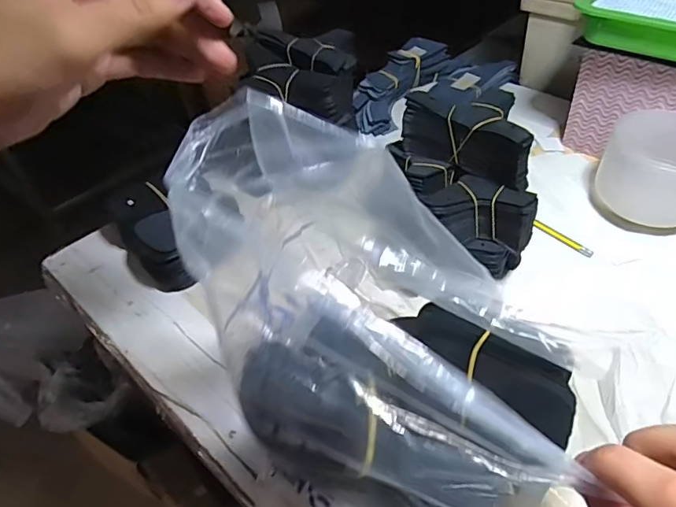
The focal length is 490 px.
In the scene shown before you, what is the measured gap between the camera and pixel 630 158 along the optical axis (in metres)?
0.519

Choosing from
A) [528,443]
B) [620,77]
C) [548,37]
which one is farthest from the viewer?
[548,37]

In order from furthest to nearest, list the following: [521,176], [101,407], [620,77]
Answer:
1. [101,407]
2. [620,77]
3. [521,176]

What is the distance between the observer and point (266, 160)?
0.261 meters

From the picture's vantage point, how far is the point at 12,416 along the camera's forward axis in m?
0.939

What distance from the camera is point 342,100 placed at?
557 millimetres

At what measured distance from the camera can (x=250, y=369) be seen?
0.933 ft

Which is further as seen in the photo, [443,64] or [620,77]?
[443,64]

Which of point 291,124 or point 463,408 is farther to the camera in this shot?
point 291,124

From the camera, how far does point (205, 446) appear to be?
1.349 feet

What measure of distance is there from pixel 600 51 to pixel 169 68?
1.705 ft

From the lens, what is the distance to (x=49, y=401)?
1.048 meters

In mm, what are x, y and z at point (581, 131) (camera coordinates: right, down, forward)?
(339, -169, 654)

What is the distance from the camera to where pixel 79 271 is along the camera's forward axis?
0.574 meters

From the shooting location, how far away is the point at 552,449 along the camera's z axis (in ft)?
0.643

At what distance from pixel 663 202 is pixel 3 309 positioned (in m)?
1.119

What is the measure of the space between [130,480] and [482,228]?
1190 millimetres

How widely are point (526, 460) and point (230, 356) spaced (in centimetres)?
17.1

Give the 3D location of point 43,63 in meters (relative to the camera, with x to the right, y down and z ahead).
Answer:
(-0.124, -0.081, 0.220)

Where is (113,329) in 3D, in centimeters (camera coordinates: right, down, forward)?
(-21.5, 7.4, 49.5)

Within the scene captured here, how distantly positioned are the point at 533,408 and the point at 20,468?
139.5 cm

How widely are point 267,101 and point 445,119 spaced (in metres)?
0.258
